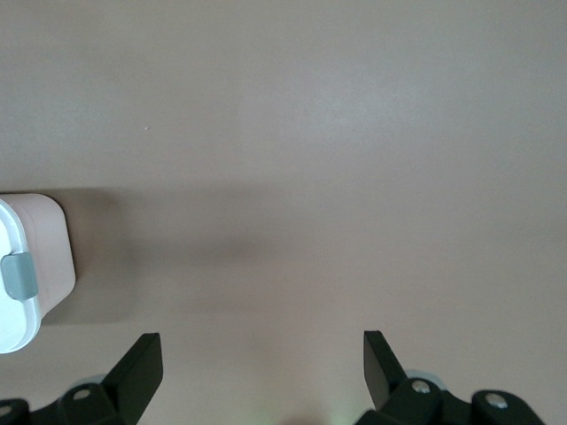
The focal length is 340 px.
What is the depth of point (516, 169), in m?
0.572
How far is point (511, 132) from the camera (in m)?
0.559
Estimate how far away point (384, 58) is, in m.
0.540
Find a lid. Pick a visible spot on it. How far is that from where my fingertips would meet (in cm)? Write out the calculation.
Where the fingertips would meet: pixel (263, 338), depth ≈ 16.4 cm
Lid: pixel (20, 314), depth ≈ 47.7 cm
Forward = object depth - fingertip depth = 47.7 - 16.4 = 31.3 cm
Right of the fingertips ≈ -36.1 cm
Down from the fingertips ≈ 8.2 cm
Distance = √(forward² + right² + down²) = √(31.3² + (-36.1)² + 8.2²) = 48.5 cm
